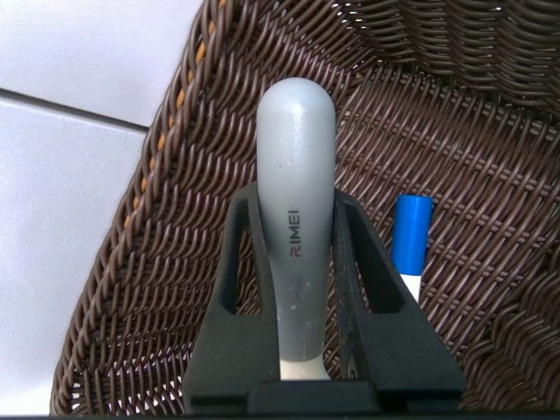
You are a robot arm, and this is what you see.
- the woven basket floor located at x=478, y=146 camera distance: 7 inches
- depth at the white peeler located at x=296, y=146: 5 inches
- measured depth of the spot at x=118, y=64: 6 inches
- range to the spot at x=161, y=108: 6 inches
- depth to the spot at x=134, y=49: 6 inches
